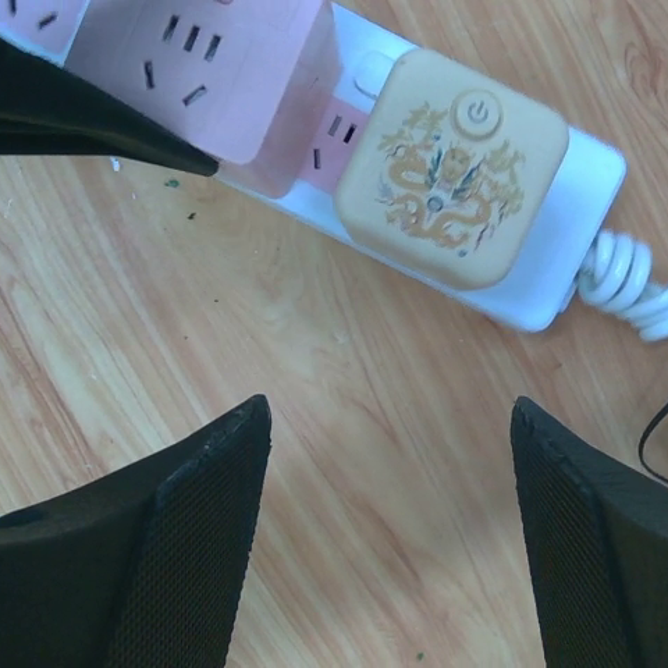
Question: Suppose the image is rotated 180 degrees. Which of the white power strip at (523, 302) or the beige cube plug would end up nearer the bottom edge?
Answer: the beige cube plug

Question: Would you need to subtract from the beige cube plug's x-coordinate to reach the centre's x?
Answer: yes

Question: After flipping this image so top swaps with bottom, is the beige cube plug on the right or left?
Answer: right

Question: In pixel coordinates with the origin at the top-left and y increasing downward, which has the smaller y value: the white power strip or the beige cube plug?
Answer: the beige cube plug

